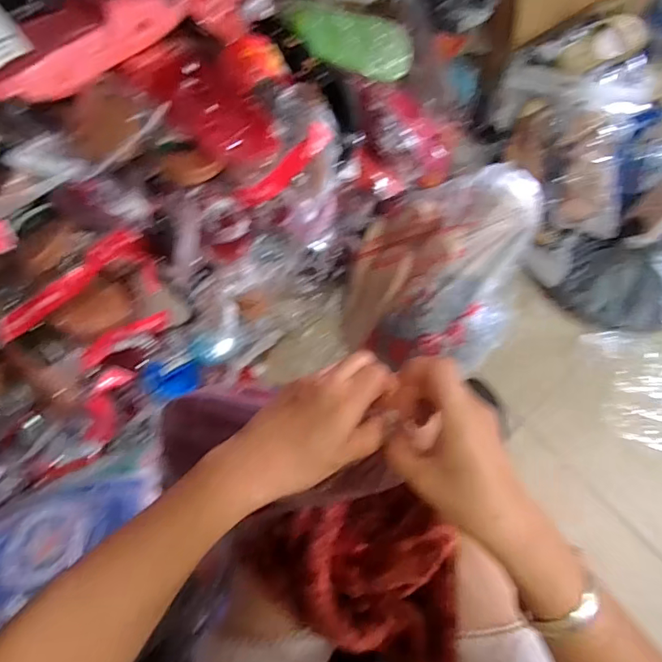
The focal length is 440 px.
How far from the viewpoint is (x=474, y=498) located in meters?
0.289

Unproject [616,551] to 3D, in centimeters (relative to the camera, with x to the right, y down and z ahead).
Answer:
(53.1, 40.1, 83.4)

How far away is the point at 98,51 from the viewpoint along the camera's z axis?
0.546 metres

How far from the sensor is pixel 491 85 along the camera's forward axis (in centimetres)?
91.6

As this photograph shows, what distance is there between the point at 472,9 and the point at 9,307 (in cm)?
91.9

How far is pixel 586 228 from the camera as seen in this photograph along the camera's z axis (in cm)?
85.5

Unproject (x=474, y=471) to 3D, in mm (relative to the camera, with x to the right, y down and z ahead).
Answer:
(94, 88, 290)

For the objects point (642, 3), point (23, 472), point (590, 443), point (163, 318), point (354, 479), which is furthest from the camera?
point (642, 3)

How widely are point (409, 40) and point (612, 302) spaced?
2.213ft

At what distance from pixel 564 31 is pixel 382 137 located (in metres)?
0.544

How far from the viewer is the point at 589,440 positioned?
34.29 inches

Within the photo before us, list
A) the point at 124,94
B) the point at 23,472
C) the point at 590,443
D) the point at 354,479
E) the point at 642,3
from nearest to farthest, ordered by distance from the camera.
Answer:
the point at 354,479
the point at 124,94
the point at 23,472
the point at 590,443
the point at 642,3

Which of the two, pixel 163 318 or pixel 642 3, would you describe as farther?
pixel 642 3

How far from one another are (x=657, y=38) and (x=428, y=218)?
0.996 m

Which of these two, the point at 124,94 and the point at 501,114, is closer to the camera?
the point at 124,94

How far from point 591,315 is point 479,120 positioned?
0.502 m

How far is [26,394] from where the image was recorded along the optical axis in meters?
0.694

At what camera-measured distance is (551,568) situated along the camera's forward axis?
0.288 m

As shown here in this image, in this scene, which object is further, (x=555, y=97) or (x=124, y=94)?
(x=555, y=97)

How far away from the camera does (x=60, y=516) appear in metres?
0.640

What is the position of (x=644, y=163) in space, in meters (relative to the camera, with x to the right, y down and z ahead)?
(0.628, -0.336, 0.802)

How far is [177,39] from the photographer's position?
60.6cm

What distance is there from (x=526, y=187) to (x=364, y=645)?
2.431 feet
